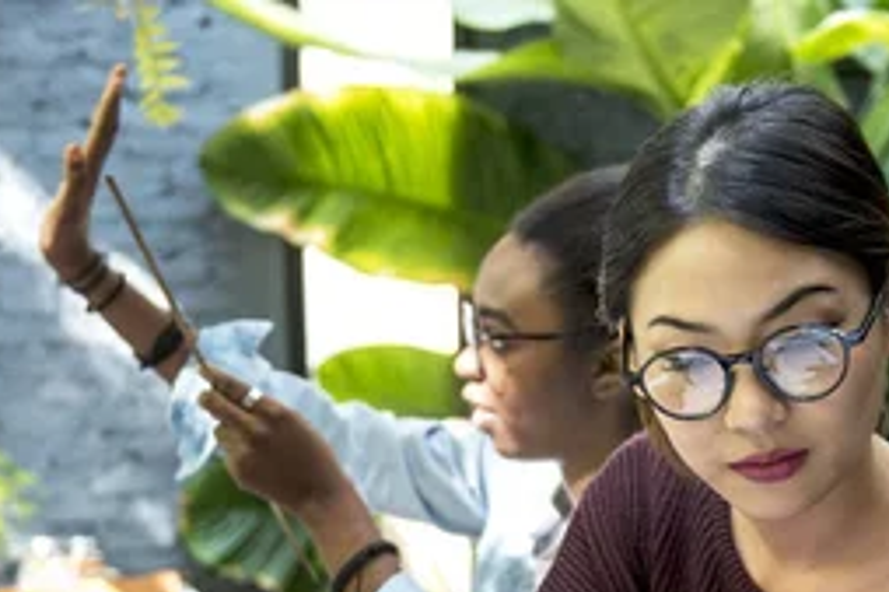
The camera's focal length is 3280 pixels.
Give me the depth of the eyeglasses at (768, 362).
Roughly 1.8 m from the viewpoint.
